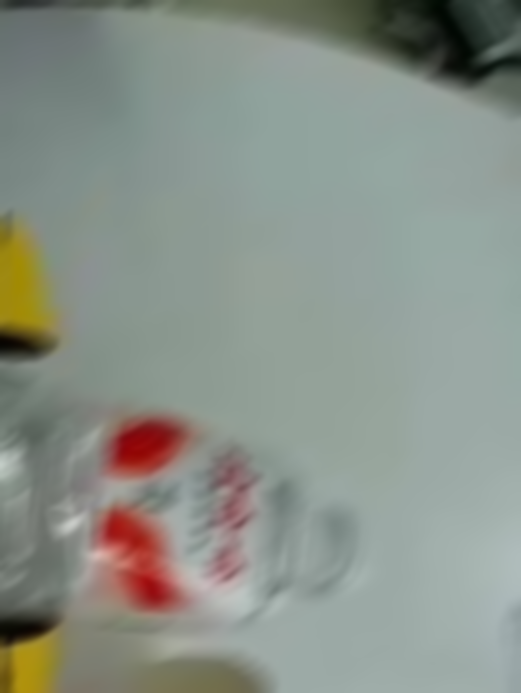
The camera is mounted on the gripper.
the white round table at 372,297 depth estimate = 27.6 cm
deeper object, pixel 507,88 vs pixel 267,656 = Pixel 507,88
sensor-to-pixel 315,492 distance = 21.9 cm
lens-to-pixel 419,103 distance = 38.0 cm
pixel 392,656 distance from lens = 23.5 cm
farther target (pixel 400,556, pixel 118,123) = Pixel 400,556
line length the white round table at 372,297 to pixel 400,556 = 13.8 cm
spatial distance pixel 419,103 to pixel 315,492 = 32.6 cm
